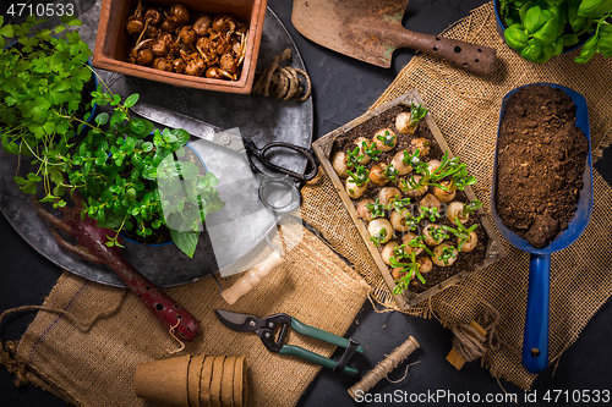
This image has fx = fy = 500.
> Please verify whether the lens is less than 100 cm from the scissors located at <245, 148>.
yes
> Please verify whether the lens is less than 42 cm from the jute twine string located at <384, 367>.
no
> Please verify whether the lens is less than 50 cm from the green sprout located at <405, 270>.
no
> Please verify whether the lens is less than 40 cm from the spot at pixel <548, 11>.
no
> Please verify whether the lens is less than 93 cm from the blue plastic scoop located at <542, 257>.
yes
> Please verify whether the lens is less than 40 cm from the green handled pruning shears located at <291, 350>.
no
